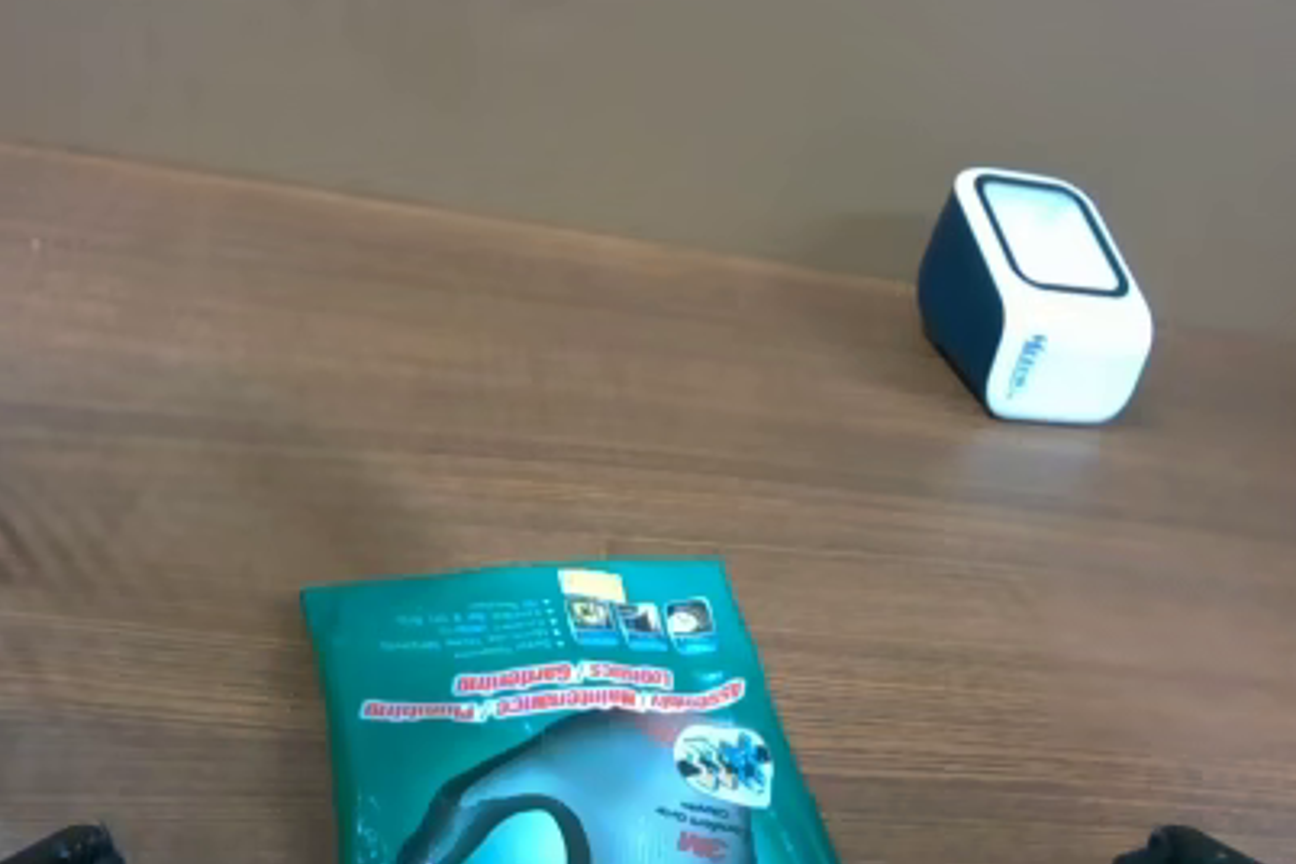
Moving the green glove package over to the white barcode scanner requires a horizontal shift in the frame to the right.
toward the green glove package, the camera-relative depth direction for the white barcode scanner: closer
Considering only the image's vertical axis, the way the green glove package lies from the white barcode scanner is down.
